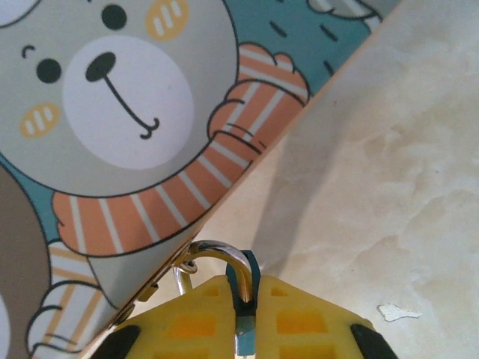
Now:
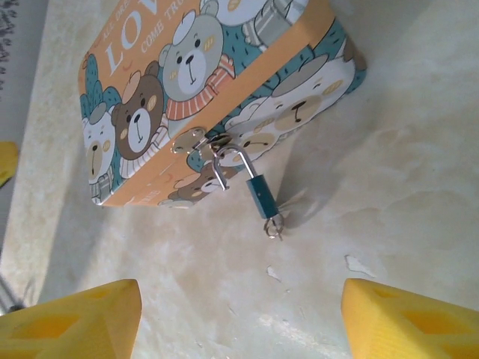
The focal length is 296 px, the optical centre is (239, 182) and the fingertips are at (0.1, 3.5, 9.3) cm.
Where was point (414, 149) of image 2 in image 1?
[409, 153]
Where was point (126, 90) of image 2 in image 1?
out of view
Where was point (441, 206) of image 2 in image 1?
[457, 209]
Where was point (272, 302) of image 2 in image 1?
out of view
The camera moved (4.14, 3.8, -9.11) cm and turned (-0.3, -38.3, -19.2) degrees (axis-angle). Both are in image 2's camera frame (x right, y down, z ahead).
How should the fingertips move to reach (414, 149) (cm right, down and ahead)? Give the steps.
Match in image 1: (409, 153)
Lens distortion: small
Corrected for the turn = (409, 153) rotated by (0.3, 38.3, 19.2) degrees = (973, 310)
Disparity in x = 973 - 414 = 559 px
Pixels from centre = 973 - 239 = 734 px
Depth = (focal length * move right - pixels from centre * move ahead) / disparity = (296 * 4.14 - 734 * (-9.11)) / 559 = (1225.44 - (-6686.74)) / 559 = 7912.18 / 559 = 14.2 cm
Right of the camera = (x - centre x) * depth / focal length = (414 - 239) * 14.2 / 296 = 8.4 cm
Down from the camera = (y - centre y) * depth / focal length = (149 - 182) * 14.2 / 296 = -1.6 cm
From the fingertips = (right, down, depth) - fingertips = (8.4, -1.6, 14.2) - (0.1, 3.5, 9.3) = (8.3, -5.1, 4.9) cm
Between the fingers? no
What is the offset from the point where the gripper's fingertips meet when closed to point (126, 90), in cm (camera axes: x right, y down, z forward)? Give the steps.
Match in image 1: out of view, so can't triangulate
Estimated depth: about 18.0 cm
Right of the camera = (x - centre x) * depth / focal length = (126 - 239) * 18.0 / 296 = -6.9 cm
Down from the camera = (y - centre y) * depth / focal length = (90 - 182) * 18.0 / 296 = -5.6 cm
From the fingertips = (right, down, depth) - fingertips = (-6.9, -5.6, 18.0) - (0.1, 3.5, 9.3) = (-7.0, -9.1, 8.7) cm
Between the fingers? no
